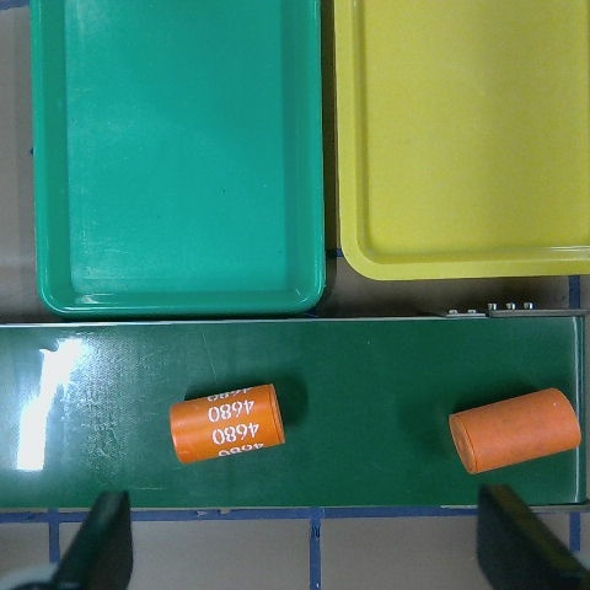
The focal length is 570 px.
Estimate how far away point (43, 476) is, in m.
0.463
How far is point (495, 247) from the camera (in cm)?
51.3
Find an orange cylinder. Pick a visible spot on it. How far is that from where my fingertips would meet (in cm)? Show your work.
Where the fingertips would meet: pixel (300, 500), depth: about 16.0 cm
Orange cylinder: pixel (505, 433), depth: about 43.2 cm
Ahead = object depth - fingertip depth = 43.2 - 16.0 = 27.2 cm
Right of the fingertips: about 17.5 cm
Down from the fingertips: about 4.7 cm
Total distance = sqrt(ahead^2 + right^2 + down^2) = sqrt(27.2^2 + 17.5^2 + 4.7^2) = 32.7 cm
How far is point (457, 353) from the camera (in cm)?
45.2
